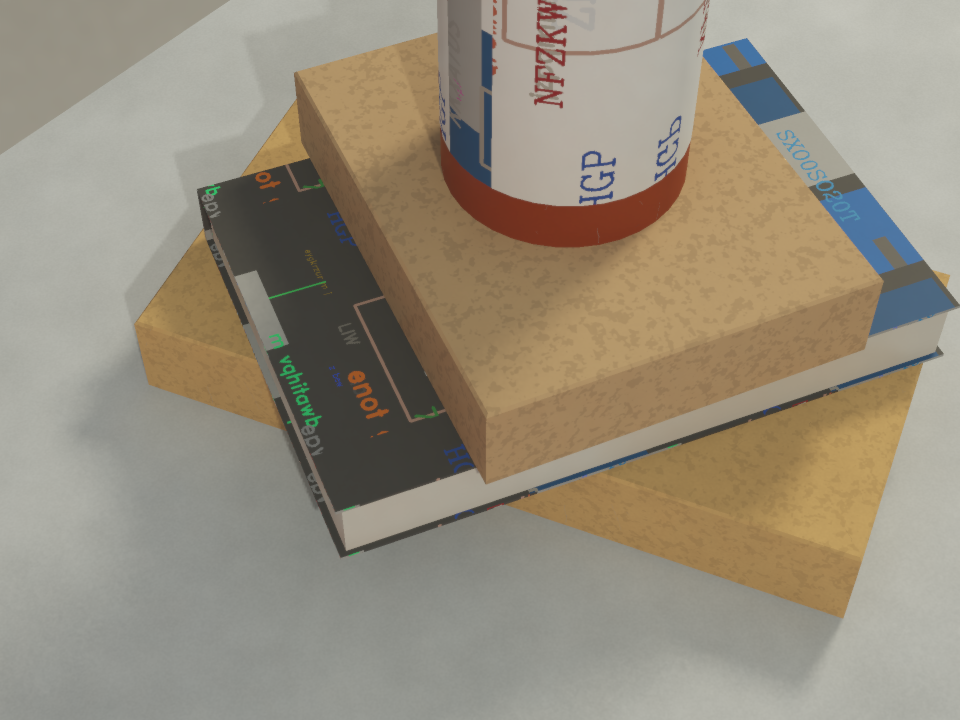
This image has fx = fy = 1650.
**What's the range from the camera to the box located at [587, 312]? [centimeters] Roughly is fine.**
About 41 cm from the camera.

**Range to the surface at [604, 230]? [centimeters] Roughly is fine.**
The camera is 42 cm from the surface at [604, 230].

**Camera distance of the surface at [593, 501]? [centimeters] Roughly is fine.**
Around 45 cm.

